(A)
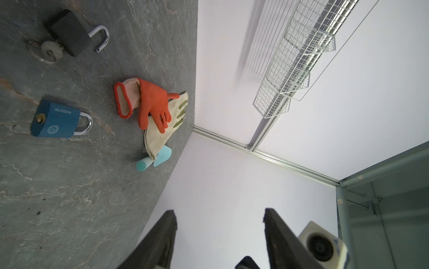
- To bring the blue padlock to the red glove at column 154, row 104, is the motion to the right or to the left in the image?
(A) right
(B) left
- (A) right
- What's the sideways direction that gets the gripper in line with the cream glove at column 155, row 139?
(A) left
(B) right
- (A) left
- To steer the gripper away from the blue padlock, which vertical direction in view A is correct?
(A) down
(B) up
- (A) down
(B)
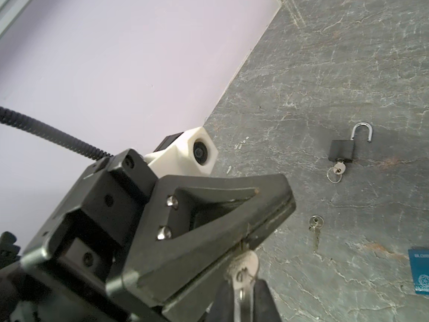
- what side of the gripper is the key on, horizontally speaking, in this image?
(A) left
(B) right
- (B) right
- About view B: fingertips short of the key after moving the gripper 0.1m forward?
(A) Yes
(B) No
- (A) Yes
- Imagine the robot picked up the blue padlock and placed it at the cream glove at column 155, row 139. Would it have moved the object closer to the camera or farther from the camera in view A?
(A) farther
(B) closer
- (A) farther
